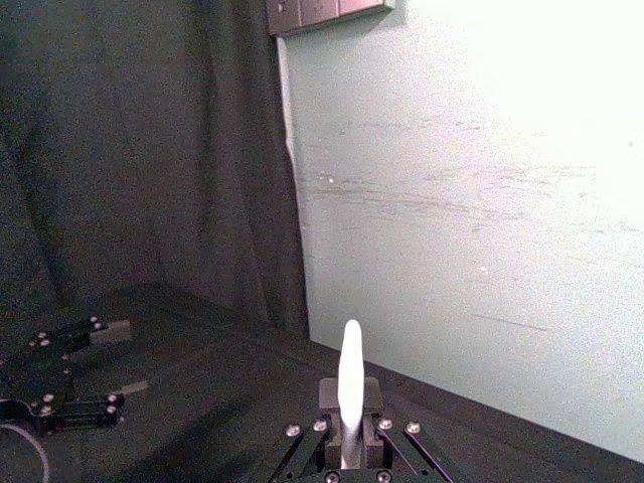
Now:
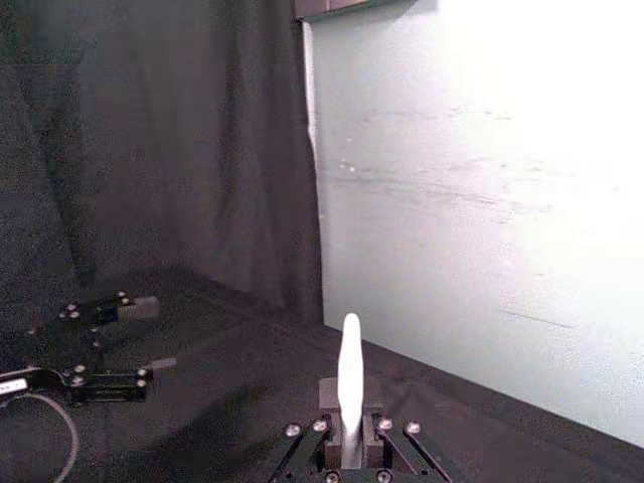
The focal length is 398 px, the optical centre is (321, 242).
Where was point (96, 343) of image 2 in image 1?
[66, 371]
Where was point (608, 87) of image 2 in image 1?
[569, 97]
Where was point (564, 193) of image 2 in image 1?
[534, 200]
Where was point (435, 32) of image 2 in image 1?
[404, 46]
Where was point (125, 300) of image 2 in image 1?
[97, 325]
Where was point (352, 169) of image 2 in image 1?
[331, 180]
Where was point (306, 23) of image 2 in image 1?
[280, 39]
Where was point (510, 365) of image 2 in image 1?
[491, 370]
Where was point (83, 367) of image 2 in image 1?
[51, 396]
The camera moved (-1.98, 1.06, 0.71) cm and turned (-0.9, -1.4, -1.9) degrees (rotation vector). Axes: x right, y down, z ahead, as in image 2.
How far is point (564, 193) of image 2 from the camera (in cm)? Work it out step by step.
Same point in image 1: (534, 200)
Lens distortion: small
Corrected for the turn = (534, 200) rotated by (0.9, 1.4, 1.9) degrees = (548, 200)
Shift in x = 548 - 564 = -16 px
Pixels from centre = 548 - 321 = 227 px
Depth = (focal length × move right - pixels from centre × move ahead) / shift = (398 × (-1.98) - 227 × 0.71) / (-16) = (-788.04 - 161.17) / (-16) = -949.21 / (-16) = 59.3 cm
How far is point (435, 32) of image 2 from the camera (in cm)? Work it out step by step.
Same point in image 1: (404, 46)
Lens distortion: small
Corrected for the turn = (404, 46) rotated by (0.9, 1.4, 1.9) degrees = (422, 40)
Shift in x = 422 - 435 = -13 px
Pixels from centre = 422 - 321 = 101 px
Depth = (focal length × move right - pixels from centre × move ahead) / shift = (398 × (-1.98) - 101 × 0.71) / (-13) = (-788.04 - 71.71) / (-13) = -859.75 / (-13) = 66.1 cm
